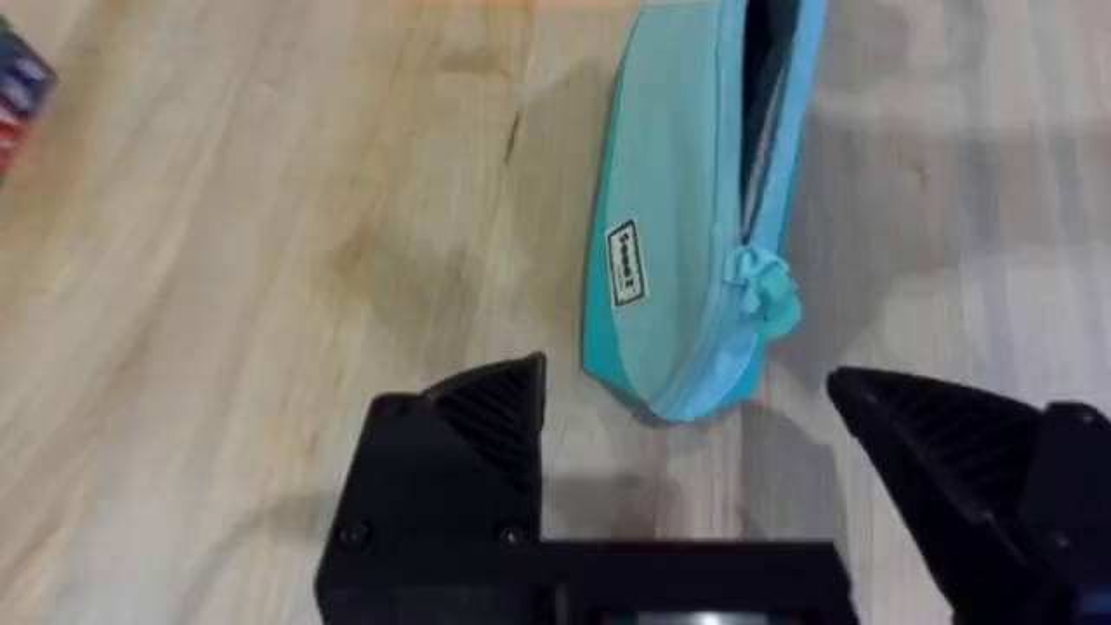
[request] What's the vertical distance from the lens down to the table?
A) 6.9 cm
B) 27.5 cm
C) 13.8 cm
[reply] B
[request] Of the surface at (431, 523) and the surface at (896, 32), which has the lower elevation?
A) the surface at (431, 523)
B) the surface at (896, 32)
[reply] B
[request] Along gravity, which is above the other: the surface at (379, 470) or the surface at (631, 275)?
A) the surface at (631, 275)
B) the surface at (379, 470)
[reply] B
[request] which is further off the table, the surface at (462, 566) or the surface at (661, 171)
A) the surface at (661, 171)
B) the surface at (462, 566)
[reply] B
